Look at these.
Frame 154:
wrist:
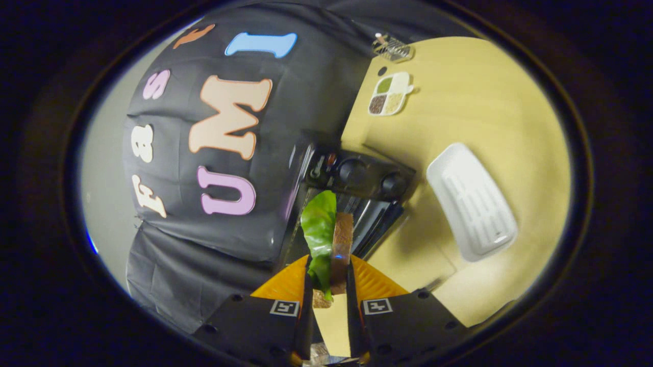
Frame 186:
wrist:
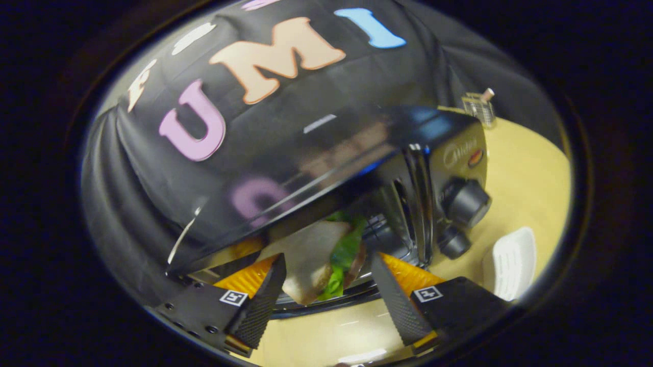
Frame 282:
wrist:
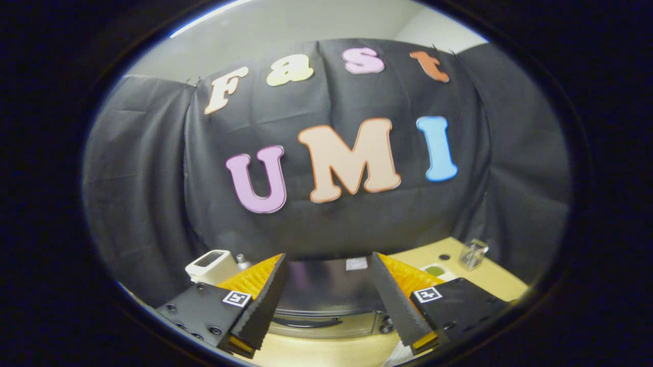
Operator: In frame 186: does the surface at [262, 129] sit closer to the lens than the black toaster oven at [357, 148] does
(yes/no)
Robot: No
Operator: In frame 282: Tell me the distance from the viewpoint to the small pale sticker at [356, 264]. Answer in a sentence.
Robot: Along the camera's viewing axis, the small pale sticker at [356, 264] is 369mm out.
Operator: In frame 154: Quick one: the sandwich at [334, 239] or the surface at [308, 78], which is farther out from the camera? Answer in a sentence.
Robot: Of the surface at [308, 78] and the sandwich at [334, 239], the one with the larger depth is the surface at [308, 78].
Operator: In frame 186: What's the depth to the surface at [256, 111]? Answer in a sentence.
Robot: Looking through the camera, the surface at [256, 111] is about 432mm away.
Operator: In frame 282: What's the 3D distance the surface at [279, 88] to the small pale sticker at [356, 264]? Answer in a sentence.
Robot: The straight-line distance between the surface at [279, 88] and the small pale sticker at [356, 264] is 833mm.
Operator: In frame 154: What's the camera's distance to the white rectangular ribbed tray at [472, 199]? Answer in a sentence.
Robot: From the lens, the white rectangular ribbed tray at [472, 199] is about 162mm away.
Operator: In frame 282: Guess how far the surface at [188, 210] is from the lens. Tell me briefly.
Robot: The surface at [188, 210] appears at a camera distance of 702mm.
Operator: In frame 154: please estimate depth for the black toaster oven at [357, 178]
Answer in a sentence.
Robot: Looking through the camera, the black toaster oven at [357, 178] is about 201mm away.
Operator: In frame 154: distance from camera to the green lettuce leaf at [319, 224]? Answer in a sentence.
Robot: The green lettuce leaf at [319, 224] lies at roughly 131mm from the camera.
